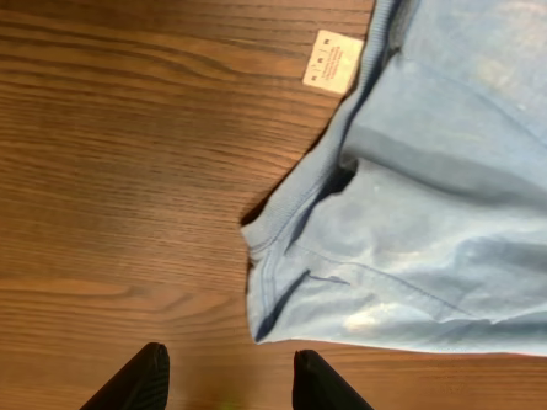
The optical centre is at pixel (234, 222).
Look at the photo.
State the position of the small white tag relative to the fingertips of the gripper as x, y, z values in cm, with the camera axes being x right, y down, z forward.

[5.0, -11.3, 10.1]

